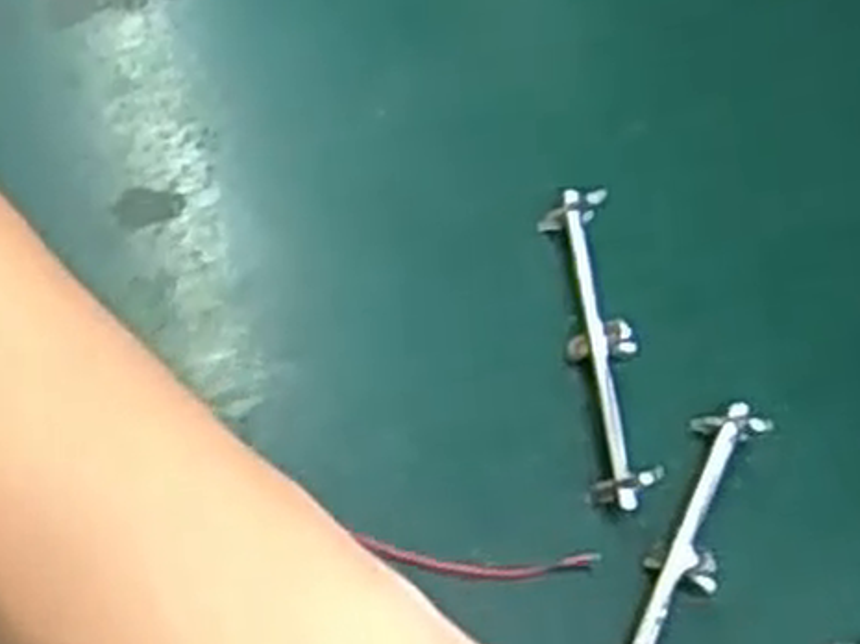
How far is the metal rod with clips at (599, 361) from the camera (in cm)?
31.0
